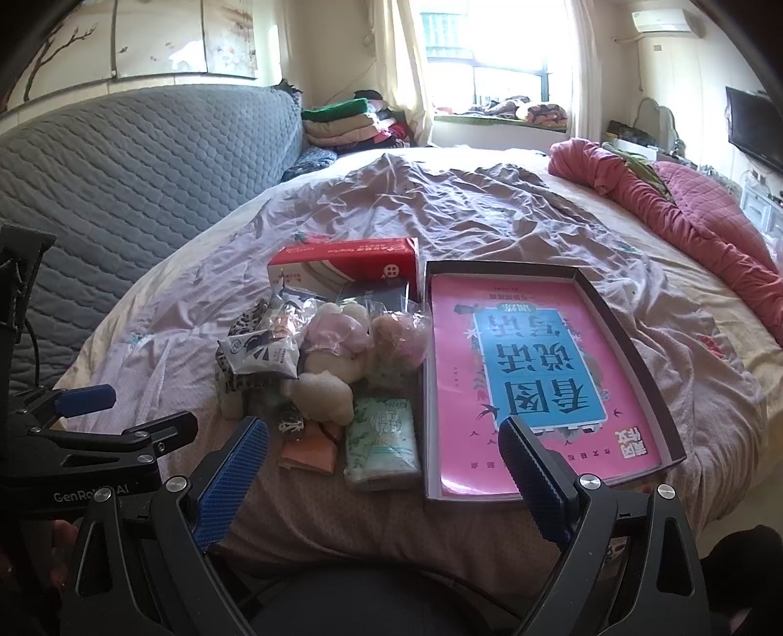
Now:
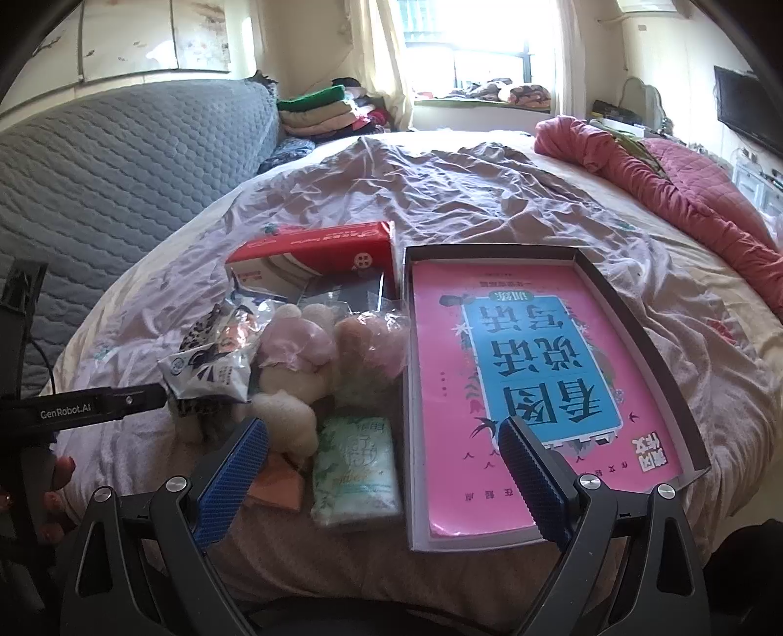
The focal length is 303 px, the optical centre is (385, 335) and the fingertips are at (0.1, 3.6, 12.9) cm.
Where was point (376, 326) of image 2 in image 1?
[405, 323]
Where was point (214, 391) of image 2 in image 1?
[269, 368]
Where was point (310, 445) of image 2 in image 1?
[348, 415]
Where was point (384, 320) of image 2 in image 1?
[411, 319]
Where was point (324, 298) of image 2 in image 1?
[360, 299]
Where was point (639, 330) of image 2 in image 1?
[627, 341]
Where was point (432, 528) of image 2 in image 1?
[444, 488]
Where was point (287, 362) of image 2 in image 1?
[331, 348]
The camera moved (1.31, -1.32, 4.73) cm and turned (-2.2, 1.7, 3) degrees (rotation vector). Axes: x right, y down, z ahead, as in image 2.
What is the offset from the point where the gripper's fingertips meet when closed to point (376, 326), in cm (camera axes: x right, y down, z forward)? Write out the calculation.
In image 1: (405, 323)
Lens distortion: small
Without the rotation = (405, 323) rotated by (2.2, -1.7, -3) degrees = (395, 311)
Parallax in x = 395 - 376 = 19 px
Pixels from centre = 395 - 385 = 10 px
Depth = (focal length · move right - pixels from centre · move ahead) / parallax = (303 · 1.31 - 10 · 4.73) / 19 = (396.93 - 47.3) / 19 = 349.63 / 19 = 18.4 cm
Right of the camera = (x - centre x) · depth / focal length = (376 - 385) · 18.4 / 303 = -0.5 cm
Down from the camera = (y - centre y) · depth / focal length = (326 - 335) · 18.4 / 303 = -0.5 cm
Offset = (right, down, depth) - fingertips = (-0.5, -0.5, 18.4) - (0.1, 3.6, 12.9) = (-0.6, -4.1, 5.5) cm
Would the fingertips close on that exact spot? no
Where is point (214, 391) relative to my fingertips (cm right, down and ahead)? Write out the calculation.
In image 1: (269, 368)
Lens distortion: too large to triangulate
Depth ≈ 15.8 cm
Right of the camera ≈ -10.2 cm
Down from the camera ≈ 3.4 cm
Offset = (right, down, depth) - fingertips = (-10.2, 3.4, 15.8) - (0.1, 3.6, 12.9) = (-10.3, -0.2, 2.9) cm
Would the fingertips close on that exact spot? no
